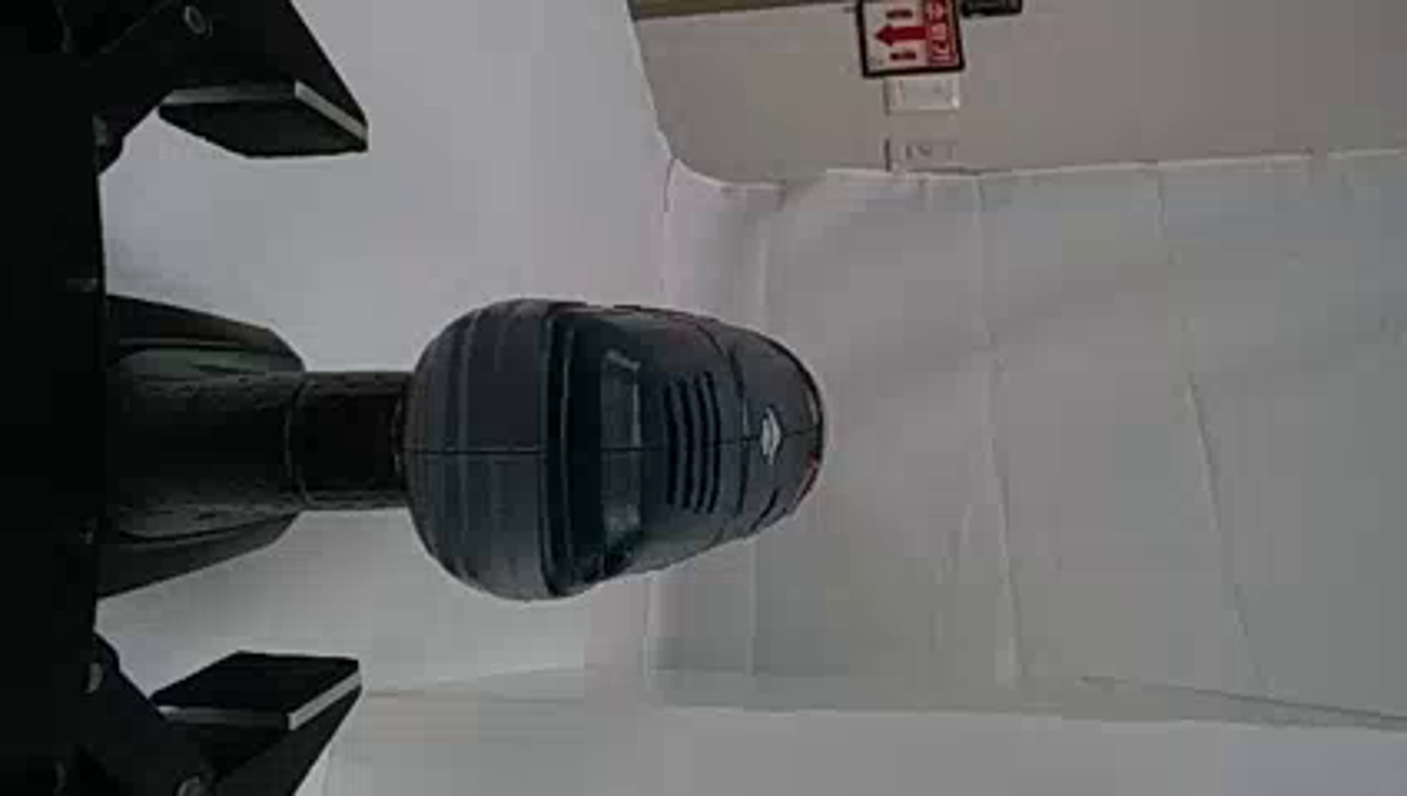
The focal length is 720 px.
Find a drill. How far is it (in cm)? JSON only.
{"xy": [615, 449], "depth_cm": 9.3}
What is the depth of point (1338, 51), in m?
1.136
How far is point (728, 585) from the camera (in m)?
0.818
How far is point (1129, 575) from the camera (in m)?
0.772
